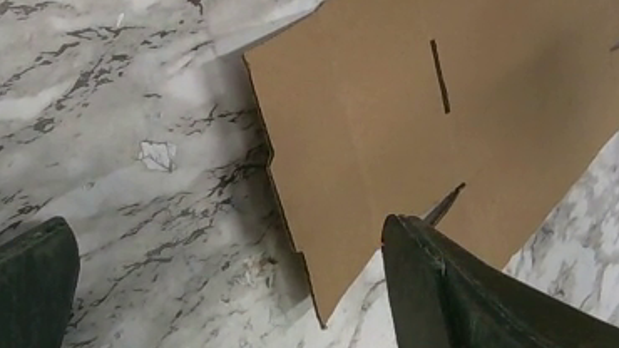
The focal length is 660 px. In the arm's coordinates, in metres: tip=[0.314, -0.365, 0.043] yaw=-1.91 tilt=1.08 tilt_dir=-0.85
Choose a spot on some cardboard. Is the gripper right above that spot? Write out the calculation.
Cardboard: pixel (479, 69)
Going straight down, the gripper lands at: (157, 221)
Gap right in the picture ≈ 0.159 m
Gap up in the picture ≈ 0.052 m
Picture right, in the arm's axes = (cos(yaw), sin(yaw)) = (cos(-1.91), sin(-1.91)) = (-0.333, -0.943)
Picture up, in the arm's axes = (-sin(yaw), cos(yaw)) = (0.943, -0.333)
Move = gap right × picture right + gap up × picture up = 0.159 × (-0.333, -0.943) + 0.052 × (0.943, -0.333) = (-0.004, -0.167) m
New position = tip + move = (0.314, -0.365) + (-0.004, -0.167) = (0.310, -0.532) m
Distance to move = √((-0.004)² + (-0.167)²) = 0.167 m
Lined up (within 0.02 m)? 0.167 ≥ 0.02, so no
